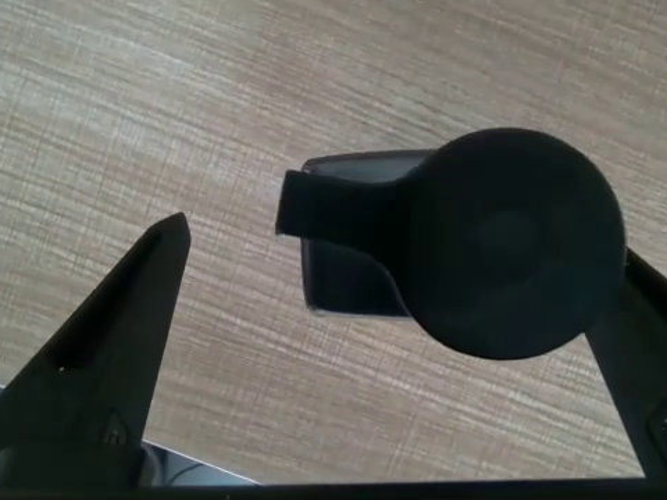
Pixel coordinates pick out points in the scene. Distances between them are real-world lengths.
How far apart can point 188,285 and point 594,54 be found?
206mm

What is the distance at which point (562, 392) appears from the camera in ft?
0.651

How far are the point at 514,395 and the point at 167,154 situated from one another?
188mm

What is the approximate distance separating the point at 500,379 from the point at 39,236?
0.697ft

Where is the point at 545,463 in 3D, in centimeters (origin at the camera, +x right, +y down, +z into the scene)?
(9.1, 9.2, 19.5)

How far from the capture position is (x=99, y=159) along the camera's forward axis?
20.1 cm

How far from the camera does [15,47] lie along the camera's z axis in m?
0.204

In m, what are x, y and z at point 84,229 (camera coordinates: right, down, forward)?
(-0.110, -0.009, 0.198)

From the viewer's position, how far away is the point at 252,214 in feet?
0.660

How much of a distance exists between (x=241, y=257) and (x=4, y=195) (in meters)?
0.109

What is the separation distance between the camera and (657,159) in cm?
20.0

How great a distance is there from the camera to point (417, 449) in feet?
0.656

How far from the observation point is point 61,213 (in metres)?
0.198

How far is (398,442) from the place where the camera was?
0.201m

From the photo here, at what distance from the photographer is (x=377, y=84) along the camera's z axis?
7.99 inches

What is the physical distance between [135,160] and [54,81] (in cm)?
5.3

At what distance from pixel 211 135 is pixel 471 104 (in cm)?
11.7

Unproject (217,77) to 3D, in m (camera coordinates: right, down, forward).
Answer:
(-0.052, -0.078, 0.203)
